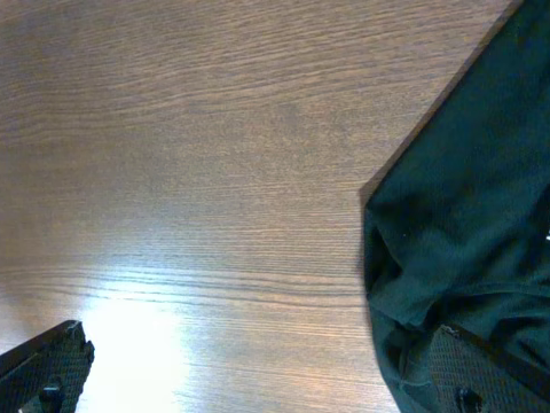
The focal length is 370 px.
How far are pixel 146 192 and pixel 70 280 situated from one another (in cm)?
14.5

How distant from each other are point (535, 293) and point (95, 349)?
0.408 metres

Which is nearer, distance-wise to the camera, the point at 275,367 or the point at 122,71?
the point at 122,71

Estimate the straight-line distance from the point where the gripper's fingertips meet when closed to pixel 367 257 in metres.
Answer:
0.204

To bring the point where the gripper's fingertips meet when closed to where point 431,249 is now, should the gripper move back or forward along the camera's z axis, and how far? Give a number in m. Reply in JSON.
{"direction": "forward", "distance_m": 0.162}

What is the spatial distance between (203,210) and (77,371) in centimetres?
23.2

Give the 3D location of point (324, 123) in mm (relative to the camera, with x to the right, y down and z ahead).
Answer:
(36, -61, 273)

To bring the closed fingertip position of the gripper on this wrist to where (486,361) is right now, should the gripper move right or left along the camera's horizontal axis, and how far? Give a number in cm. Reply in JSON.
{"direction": "right", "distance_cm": 4.6}

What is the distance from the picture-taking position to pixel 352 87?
26.2 cm

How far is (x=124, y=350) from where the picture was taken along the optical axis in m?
0.386

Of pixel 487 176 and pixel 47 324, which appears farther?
pixel 47 324

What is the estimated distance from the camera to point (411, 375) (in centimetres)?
26.9

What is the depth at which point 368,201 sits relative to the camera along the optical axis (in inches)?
10.80

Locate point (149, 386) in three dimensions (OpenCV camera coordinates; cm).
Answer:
(-13.4, 19.2, 39.0)

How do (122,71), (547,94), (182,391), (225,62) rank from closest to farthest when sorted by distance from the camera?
(547,94) < (225,62) < (122,71) < (182,391)

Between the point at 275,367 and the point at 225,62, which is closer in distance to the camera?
the point at 225,62

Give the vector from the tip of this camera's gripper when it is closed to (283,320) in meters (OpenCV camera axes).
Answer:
(0.012, 0.065, 0.231)

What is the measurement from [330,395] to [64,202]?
1.016 feet

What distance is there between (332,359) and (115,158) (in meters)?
0.261

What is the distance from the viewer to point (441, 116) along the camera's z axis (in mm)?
249

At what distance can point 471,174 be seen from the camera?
0.252 meters

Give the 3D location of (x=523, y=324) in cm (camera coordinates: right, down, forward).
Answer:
(16.8, 7.9, 25.7)

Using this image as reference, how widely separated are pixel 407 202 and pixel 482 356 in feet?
0.648

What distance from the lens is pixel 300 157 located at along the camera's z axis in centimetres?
28.4

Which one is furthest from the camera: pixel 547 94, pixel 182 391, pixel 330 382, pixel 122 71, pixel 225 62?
pixel 182 391

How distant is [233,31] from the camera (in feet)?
0.894

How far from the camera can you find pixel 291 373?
1.110 ft
